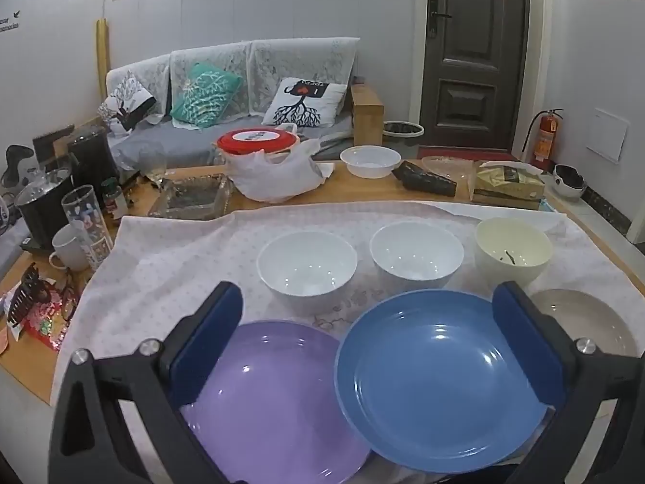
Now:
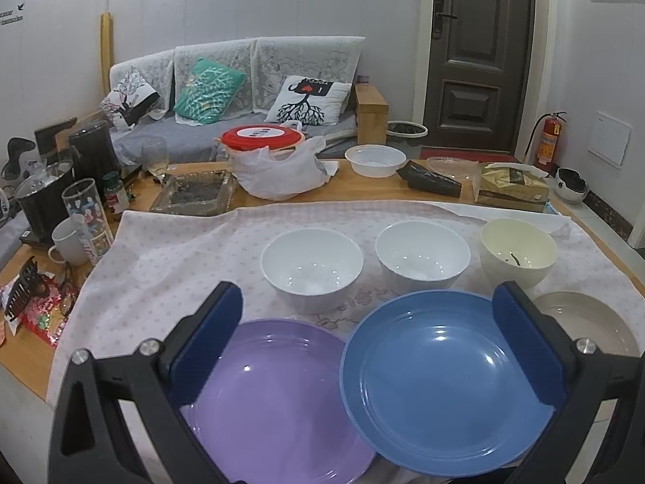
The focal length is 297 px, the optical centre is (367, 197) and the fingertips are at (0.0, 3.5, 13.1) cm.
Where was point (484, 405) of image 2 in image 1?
[480, 404]
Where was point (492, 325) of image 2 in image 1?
[491, 325]
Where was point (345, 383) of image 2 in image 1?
[339, 383]
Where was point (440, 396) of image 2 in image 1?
[436, 395]
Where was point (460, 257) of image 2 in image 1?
[454, 257]
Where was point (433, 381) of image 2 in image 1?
[429, 380]
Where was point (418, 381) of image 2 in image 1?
[414, 380]
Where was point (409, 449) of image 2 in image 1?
[406, 448]
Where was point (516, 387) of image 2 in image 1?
[513, 386]
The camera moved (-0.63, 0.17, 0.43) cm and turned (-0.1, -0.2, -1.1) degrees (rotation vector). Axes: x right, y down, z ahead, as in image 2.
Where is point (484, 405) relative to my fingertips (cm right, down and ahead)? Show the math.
In image 1: (480, 404)
Lens distortion: too large to triangulate
Depth by eye ≈ 20.6 cm
Right of the camera ≈ 10.7 cm
Down from the camera ≈ 19.1 cm
From the fingertips = (right, down, depth) − fingertips = (10.7, 19.1, 20.6) − (0.0, 3.5, 13.1) = (10.7, 15.6, 7.5) cm
Between the fingers? no
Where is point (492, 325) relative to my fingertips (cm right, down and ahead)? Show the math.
In image 1: (491, 325)
Lens distortion: too large to triangulate
Depth by eye ≈ 27.6 cm
Right of the camera ≈ 13.4 cm
Down from the camera ≈ 13.7 cm
From the fingertips = (right, down, depth) − fingertips = (13.4, 13.7, 27.6) − (0.0, 3.5, 13.1) = (13.4, 10.2, 14.5) cm
Between the fingers? no
